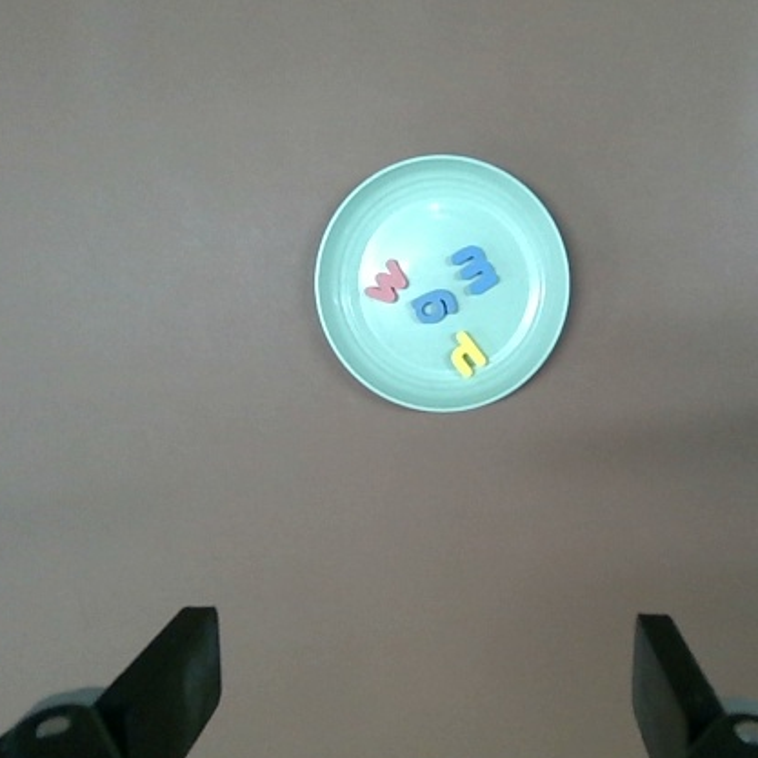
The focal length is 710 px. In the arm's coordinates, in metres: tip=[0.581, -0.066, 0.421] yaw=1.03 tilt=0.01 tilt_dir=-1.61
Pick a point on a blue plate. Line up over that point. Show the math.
Blue plate: pixel (440, 279)
Where the gripper would land: (467, 412)
Gap right in the image ≈ -0.019 m
Gap up in the image ≈ 0.108 m
Image right, in the arm's axes = (cos(yaw), sin(yaw)) = (cos(1.03), sin(1.03)) = (0.515, 0.857)
Image up, in the arm's axes = (-sin(yaw), cos(yaw)) = (-0.857, 0.515)
Move = gap right · image right + gap up · image up = -0.019 · (0.515, 0.857) + 0.108 · (-0.857, 0.515) = (-0.102, 0.039) m
Target = tip + move = (0.581, -0.066) + (-0.102, 0.039) = (0.479, -0.027) m
Length of the move = √((-0.102)² + 0.039²) = 0.109 m
Lined up to begin with (within 0.02 m)? 0.109 ≥ 0.02, so no
